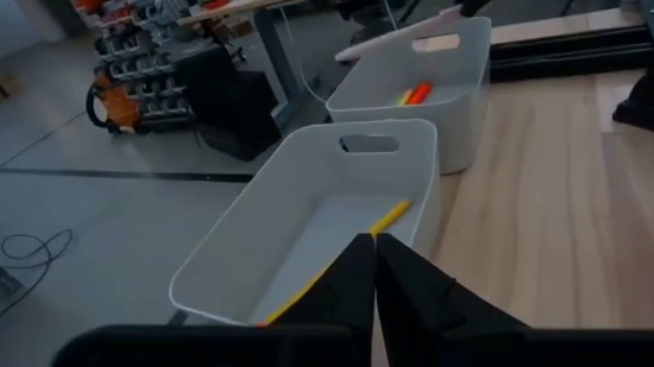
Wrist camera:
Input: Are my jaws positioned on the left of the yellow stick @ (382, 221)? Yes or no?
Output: Yes.
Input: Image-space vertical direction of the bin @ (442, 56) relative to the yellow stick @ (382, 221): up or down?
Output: up
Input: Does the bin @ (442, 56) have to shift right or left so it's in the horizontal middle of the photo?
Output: left
